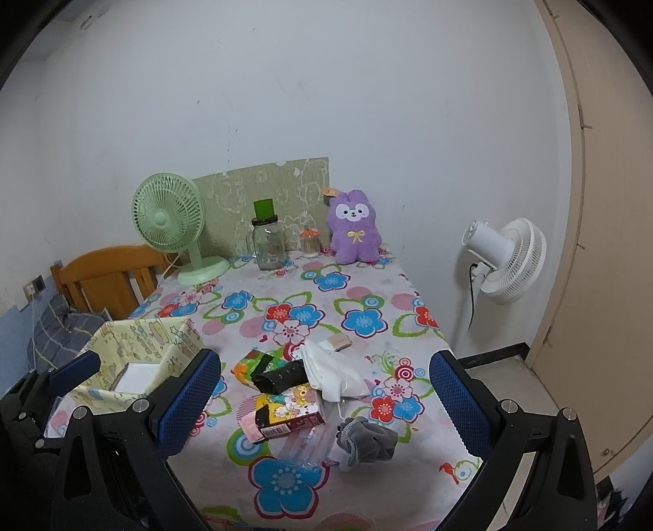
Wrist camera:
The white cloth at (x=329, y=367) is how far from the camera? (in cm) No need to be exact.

About 27 cm.

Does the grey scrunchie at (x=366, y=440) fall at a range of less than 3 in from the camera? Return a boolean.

False

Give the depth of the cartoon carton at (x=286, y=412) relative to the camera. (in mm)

237 mm.

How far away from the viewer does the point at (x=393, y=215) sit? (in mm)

Maybe 760 mm.

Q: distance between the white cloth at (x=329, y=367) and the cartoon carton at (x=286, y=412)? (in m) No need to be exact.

Estimated: 0.07 m.

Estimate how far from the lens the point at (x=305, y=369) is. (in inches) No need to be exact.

Around 11 in.

